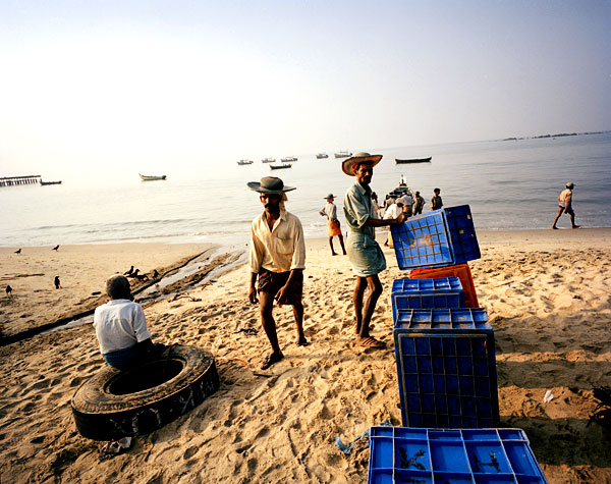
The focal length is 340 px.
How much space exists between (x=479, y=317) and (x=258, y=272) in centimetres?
252

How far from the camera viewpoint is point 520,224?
16.3 metres

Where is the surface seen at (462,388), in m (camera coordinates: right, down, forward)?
(1.17, 1.09, 2.55)

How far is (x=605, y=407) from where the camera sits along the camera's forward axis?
2863 mm

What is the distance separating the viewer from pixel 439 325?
260cm

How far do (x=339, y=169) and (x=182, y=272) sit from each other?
7145 centimetres

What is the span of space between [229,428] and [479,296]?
177 inches

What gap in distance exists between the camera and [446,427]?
267cm

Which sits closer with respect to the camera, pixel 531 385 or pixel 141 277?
pixel 531 385

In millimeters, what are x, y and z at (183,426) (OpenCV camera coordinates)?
(-1171, 1773, 3287)

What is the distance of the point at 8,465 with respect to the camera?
303 centimetres

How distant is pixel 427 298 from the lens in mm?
3504

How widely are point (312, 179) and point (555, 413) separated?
5632cm

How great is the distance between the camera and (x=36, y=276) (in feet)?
35.8

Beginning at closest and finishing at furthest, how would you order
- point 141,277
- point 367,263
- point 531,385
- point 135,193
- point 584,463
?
point 584,463, point 531,385, point 367,263, point 141,277, point 135,193

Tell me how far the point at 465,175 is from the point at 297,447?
45.4 metres

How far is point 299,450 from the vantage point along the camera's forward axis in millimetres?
2896

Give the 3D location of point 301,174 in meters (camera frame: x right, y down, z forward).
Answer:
(-0.78, -14.68, 74.62)

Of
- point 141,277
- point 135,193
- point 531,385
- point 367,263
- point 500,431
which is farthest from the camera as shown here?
point 135,193

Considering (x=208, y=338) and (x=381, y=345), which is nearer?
(x=381, y=345)

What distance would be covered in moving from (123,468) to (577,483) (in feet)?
11.2

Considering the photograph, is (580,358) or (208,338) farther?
(208,338)

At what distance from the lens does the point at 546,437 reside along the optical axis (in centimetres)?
269
